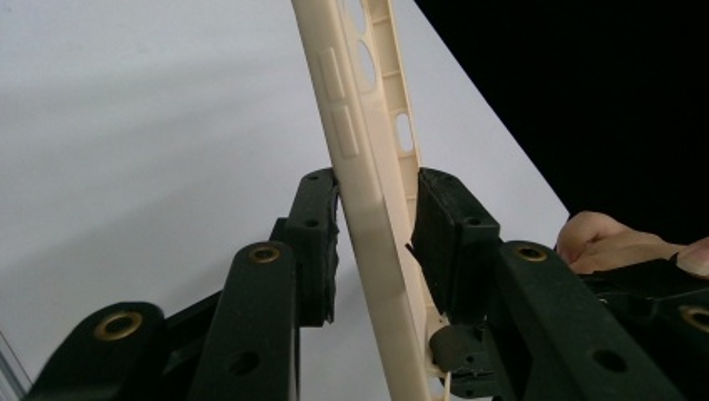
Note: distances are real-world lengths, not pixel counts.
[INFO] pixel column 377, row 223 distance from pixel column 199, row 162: 16.8 centimetres
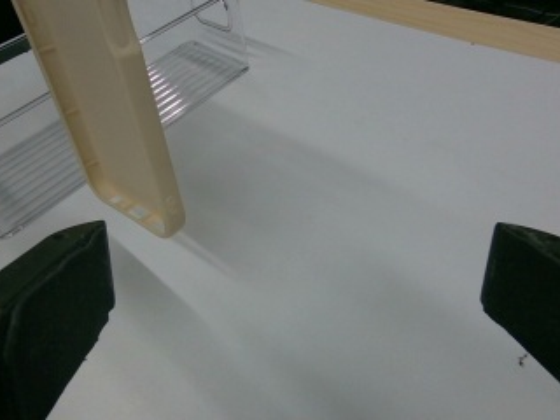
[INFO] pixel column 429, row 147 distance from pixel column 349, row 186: 6.6 centimetres
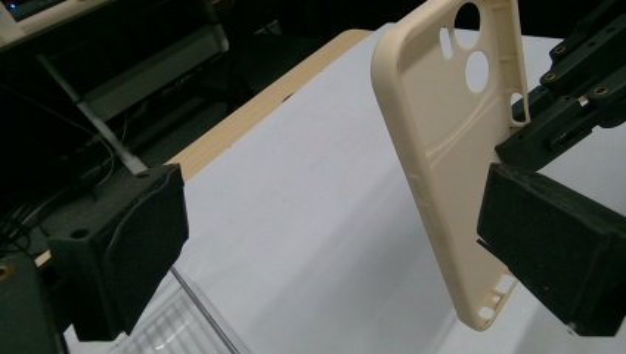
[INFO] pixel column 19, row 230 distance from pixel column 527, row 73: 195.4 centimetres
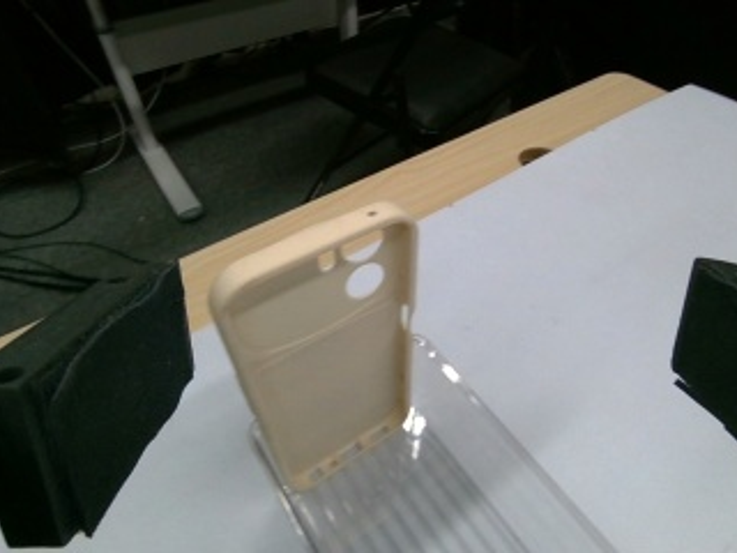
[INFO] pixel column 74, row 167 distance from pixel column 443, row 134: 113.7 centimetres
